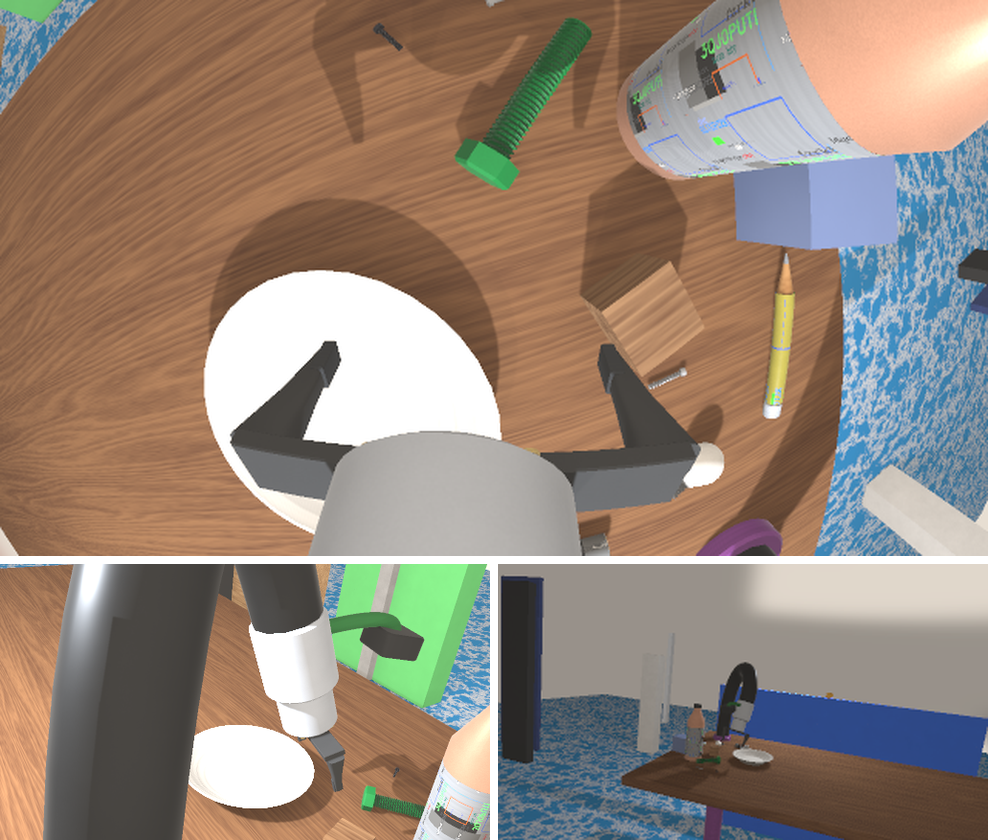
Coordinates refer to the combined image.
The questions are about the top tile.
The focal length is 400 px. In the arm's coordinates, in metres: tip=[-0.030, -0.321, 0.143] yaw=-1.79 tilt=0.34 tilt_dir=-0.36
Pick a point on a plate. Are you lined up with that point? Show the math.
Plate: at (371, 382)
Where the gripper would land: (469, 309)
Gap right in the picture ≈ -0.051 m
Gap up in the picture ≈ -0.038 m
Picture right, in the arm's axes = (cos(yaw), sin(yaw)) = (cos(-1.79), sin(-1.79)) = (-0.217, -0.976)
Picture up, in the arm's axes = (-sin(yaw), cos(yaw)) = (0.976, -0.217)
Move = gap right * picture right + gap up * picture up = -0.051 * (-0.217, -0.976) + (-0.038) * (0.976, -0.217) = (-0.026, 0.058) m
Target = tip + move = (-0.030, -0.321) + (-0.026, 0.058) = (-0.056, -0.263) m
Distance to move = sqrt((-0.026)^2 + 0.058^2) = 0.064 m
Lined up (within 0.02 m)? 0.064 >= 0.02, so no
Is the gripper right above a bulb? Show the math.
Bulb: at (703, 468)
Where the gripper would land: (469, 309)
Gap right in the picture ≈ 0.133 m
Gap up in the picture ≈ -0.093 m
Picture right, in the arm's axes = (cos(yaw), sin(yaw)) = (cos(-1.79), sin(-1.79)) = (-0.217, -0.976)
Picture up, in the arm's axes = (-sin(yaw), cos(yaw)) = (0.976, -0.217)
Move = gap right * picture right + gap up * picture up = 0.133 * (-0.217, -0.976) + (-0.093) * (0.976, -0.217) = (-0.120, -0.110) m
Target = tip + move = (-0.030, -0.321) + (-0.120, -0.110) = (-0.150, -0.431) m
Distance to move = sqrt((-0.120)^2 + (-0.110)^2) = 0.163 m
Lined up (within 0.02 m)? 0.163 >= 0.02, so no
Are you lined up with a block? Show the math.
Block: at (644, 311)
Where the gripper would land: (469, 309)
Gap right in the picture ≈ 0.075 m
Gap up in the picture ≈ 0.007 m
Picture right, in the arm's axes = (cos(yaw), sin(yaw)) = (cos(-1.79), sin(-1.79)) = (-0.217, -0.976)
Picture up, in the arm's axes = (-sin(yaw), cos(yaw)) = (0.976, -0.217)
Move = gap right * picture right + gap up * picture up = 0.075 * (-0.217, -0.976) + 0.007 * (0.976, -0.217) = (-0.009, -0.075) m
Target = tip + move = (-0.030, -0.321) + (-0.009, -0.075) = (-0.039, -0.396) m
Distance to move = sqrt((-0.009)^2 + (-0.075)^2) = 0.076 m
Lined up (within 0.02 m)? 0.076 >= 0.02, so no
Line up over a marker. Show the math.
Marker: at (780, 343)
Where the gripper would land: (469, 309)
Gap right in the picture ≈ 0.185 m
Gap up in the picture ≈ -0.023 m
Picture right, in the arm's axes = (cos(yaw), sin(yaw)) = (cos(-1.79), sin(-1.79)) = (-0.217, -0.976)
Picture up, in the arm's axes = (-sin(yaw), cos(yaw)) = (0.976, -0.217)
Move = gap right * picture right + gap up * picture up = 0.185 * (-0.217, -0.976) + (-0.023) * (0.976, -0.217) = (-0.063, -0.176) m
Target = tip + move = (-0.030, -0.321) + (-0.063, -0.176) = (-0.093, -0.497) m
Distance to move = sqrt((-0.063)^2 + (-0.176)^2) = 0.187 m
Lined up already (within 0.02 m)? 0.187 >= 0.02, so no
